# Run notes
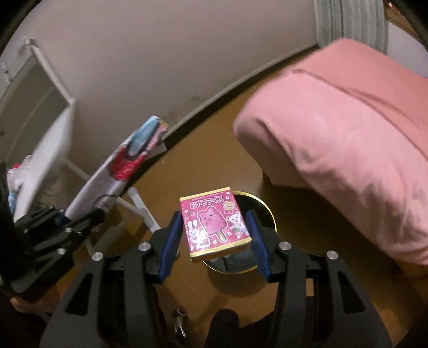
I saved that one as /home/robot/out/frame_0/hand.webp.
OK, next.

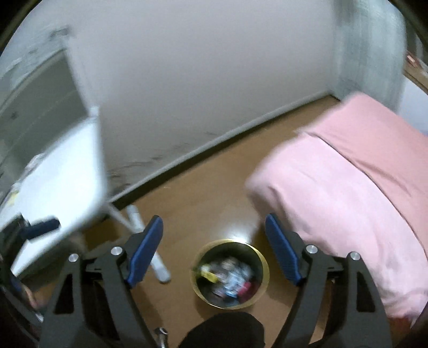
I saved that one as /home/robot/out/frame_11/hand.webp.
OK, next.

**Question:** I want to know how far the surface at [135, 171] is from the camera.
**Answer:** Approximately 821 mm.

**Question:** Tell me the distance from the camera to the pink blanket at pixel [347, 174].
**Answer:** Approximately 422 mm.

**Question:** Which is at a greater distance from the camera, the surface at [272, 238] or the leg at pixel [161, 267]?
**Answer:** The leg at pixel [161, 267].

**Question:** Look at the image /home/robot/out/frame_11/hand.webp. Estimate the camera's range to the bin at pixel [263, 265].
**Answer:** Approximately 433 mm.

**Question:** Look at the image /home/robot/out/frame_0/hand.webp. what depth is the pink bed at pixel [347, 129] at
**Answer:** Approximately 282 mm.

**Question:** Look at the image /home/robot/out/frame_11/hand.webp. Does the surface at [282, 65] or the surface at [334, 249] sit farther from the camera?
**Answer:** The surface at [282, 65].

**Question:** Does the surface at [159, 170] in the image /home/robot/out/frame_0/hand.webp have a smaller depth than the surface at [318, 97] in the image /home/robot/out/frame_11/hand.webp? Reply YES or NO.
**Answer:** YES.

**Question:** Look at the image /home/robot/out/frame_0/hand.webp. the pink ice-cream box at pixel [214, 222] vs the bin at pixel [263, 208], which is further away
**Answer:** The bin.

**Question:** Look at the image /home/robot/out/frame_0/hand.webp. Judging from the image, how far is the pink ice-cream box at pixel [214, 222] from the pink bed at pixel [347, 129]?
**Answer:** Approximately 393 mm.

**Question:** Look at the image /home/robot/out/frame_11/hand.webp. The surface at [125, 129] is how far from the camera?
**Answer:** Approximately 649 mm.

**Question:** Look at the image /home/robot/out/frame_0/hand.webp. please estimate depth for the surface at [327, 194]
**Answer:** Approximately 290 mm.

